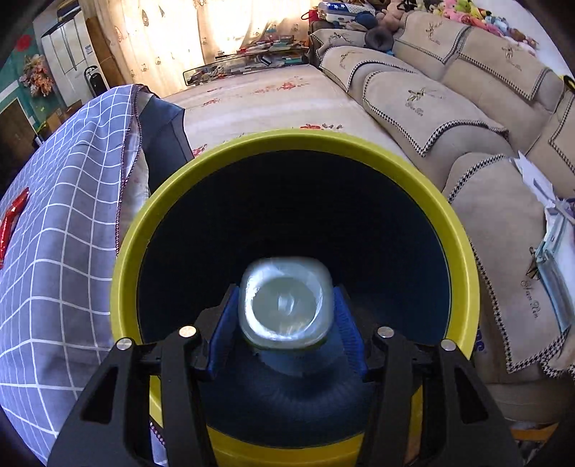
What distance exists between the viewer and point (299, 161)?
178mm

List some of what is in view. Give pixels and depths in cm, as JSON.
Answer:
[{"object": "sofa", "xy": [449, 118], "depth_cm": 54.2}, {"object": "green-labelled plastic bottle", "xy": [285, 305], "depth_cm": 11.4}, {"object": "yellow-rimmed bin", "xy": [294, 138], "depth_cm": 16.7}]

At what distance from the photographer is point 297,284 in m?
0.119

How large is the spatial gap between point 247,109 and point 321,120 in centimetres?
47.9

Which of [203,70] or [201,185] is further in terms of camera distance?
[203,70]

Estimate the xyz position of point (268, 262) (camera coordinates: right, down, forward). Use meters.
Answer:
(-0.010, 0.016, 0.128)

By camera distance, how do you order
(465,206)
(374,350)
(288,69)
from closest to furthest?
(374,350), (465,206), (288,69)

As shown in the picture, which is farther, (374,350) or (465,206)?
(465,206)

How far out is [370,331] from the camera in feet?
0.250

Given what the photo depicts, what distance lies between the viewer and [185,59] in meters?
1.671

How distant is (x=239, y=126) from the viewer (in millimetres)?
1074

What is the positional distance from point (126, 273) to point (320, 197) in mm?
166

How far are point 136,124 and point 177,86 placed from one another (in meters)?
2.518

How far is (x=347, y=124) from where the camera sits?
3.288 feet

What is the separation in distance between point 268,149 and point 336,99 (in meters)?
1.318

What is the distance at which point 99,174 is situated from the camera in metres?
0.165

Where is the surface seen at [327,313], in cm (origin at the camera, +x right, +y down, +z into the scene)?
(2.2, 4.1, 11.0)

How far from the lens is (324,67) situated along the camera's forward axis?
135.0 cm
